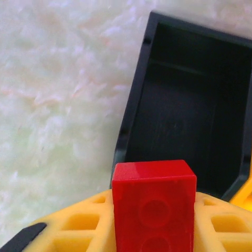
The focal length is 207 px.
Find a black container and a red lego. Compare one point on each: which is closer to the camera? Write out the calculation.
Black container: at (134, 105), depth ≈ 18.0 cm
Red lego: at (153, 202), depth ≈ 7.1 cm
Compare the depths: 7.1 < 18.0
Closer to the camera: red lego
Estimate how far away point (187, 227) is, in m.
0.061
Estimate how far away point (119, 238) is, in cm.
6.0
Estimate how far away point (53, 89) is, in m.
0.252
